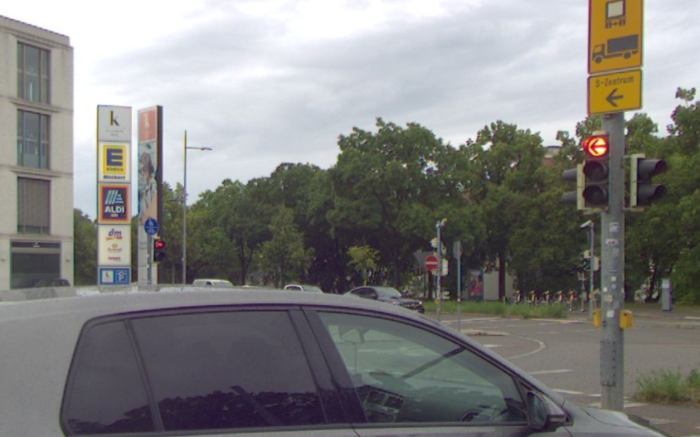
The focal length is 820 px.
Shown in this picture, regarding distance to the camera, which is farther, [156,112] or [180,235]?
[180,235]

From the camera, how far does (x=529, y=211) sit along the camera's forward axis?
194ft

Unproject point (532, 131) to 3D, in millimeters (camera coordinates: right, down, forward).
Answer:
(13285, -6117, 64626)

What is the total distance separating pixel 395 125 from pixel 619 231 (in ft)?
56.1

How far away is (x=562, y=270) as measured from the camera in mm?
61276

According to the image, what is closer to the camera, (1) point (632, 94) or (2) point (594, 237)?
(1) point (632, 94)

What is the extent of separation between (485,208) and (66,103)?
31973 mm

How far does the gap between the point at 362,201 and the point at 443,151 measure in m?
7.18

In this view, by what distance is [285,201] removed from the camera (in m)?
68.6

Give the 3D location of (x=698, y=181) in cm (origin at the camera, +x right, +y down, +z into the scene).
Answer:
(2052, -200, 5345)

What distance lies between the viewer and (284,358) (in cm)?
284

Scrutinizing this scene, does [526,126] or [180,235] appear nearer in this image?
[180,235]

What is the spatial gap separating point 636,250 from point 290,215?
26.3 meters

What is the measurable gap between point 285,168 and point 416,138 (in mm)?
14126

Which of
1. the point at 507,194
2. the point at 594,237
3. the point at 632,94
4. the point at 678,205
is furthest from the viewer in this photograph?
the point at 507,194

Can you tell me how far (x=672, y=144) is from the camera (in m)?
66.7

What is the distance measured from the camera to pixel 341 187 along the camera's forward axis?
233 ft

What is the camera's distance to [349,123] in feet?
214

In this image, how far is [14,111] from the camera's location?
156ft

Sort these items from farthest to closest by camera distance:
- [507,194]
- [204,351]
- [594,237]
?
[507,194]
[594,237]
[204,351]

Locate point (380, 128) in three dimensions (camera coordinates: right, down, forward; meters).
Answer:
(2.04, -6.51, 63.14)

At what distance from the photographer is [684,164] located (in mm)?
55798

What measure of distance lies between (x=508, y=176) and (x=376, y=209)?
408 inches
